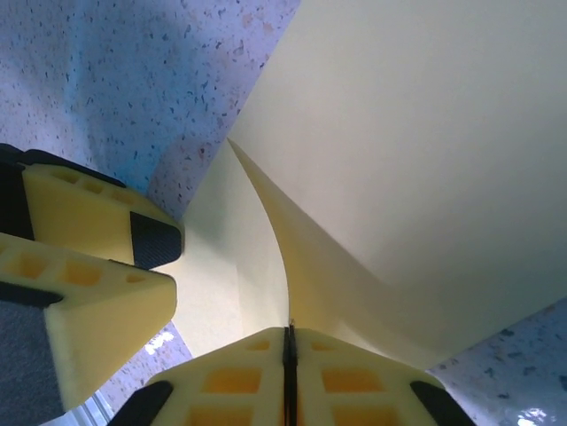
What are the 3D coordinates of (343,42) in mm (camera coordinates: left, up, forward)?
(-15, 45, 90)

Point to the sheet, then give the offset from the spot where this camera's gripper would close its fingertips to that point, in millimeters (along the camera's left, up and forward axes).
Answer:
(426,160), offset (-33, 48, -10)

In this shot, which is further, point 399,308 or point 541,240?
point 399,308

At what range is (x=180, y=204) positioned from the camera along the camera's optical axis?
0.477 feet

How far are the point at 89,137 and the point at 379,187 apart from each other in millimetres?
164

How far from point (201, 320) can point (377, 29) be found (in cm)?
12.8

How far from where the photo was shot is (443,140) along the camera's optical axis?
0.080 m

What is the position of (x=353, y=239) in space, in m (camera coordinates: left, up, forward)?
(-0.020, -0.006, 0.099)

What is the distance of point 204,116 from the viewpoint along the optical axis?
127 mm

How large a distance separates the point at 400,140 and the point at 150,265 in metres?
0.114

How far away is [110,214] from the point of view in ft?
0.449

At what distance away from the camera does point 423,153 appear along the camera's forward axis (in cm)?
8.3

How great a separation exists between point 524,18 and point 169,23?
0.114 m

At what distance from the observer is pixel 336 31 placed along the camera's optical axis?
0.296ft

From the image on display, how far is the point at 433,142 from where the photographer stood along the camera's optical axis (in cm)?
8.1

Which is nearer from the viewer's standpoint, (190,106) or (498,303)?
(498,303)

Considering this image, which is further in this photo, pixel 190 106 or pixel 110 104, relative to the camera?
pixel 110 104

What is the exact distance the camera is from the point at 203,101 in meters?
0.125
